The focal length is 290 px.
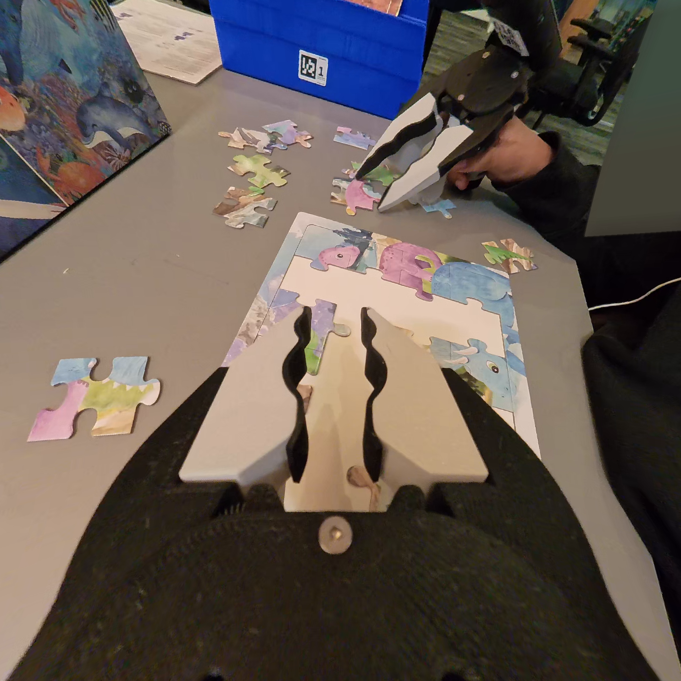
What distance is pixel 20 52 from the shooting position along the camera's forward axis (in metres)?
0.191

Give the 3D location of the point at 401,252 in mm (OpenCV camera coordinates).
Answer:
(58, -85, 274)

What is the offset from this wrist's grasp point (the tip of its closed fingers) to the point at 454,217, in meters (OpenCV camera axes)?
(0.129, -0.125, 0.171)

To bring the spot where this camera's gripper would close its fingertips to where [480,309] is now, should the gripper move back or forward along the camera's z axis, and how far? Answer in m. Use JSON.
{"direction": "forward", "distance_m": 0.100}

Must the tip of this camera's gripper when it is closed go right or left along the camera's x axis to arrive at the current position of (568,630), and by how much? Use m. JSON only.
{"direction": "right", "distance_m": 0.032}

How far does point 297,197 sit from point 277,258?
3.63 inches

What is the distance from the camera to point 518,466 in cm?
6.6

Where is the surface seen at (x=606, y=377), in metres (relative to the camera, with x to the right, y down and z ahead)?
(0.203, 0.028, 0.217)

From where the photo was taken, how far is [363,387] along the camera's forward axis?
0.192 metres

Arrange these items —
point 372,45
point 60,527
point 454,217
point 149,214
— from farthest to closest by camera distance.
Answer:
point 372,45 → point 454,217 → point 149,214 → point 60,527

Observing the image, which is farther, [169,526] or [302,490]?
[302,490]

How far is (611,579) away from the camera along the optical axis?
0.518 feet

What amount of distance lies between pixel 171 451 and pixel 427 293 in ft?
0.742

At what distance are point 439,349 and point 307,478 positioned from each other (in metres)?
0.133

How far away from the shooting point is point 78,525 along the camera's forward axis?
13.0cm

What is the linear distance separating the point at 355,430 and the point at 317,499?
0.043 meters

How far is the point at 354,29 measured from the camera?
14.00 inches

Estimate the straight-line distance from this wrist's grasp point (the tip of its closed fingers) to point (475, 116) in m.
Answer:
0.252

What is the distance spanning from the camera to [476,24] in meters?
3.222

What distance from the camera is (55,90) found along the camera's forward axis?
21.0cm

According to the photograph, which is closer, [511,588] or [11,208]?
[511,588]

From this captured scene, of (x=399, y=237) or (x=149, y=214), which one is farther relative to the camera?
(x=399, y=237)

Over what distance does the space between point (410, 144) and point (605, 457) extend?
33.3 cm

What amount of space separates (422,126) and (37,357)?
36.5 centimetres

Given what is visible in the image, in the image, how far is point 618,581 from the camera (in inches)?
6.22

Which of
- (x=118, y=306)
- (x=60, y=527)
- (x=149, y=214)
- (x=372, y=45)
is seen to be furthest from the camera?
(x=372, y=45)

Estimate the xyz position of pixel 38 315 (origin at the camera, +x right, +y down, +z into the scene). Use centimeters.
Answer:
(-18.7, -1.6, 17.7)
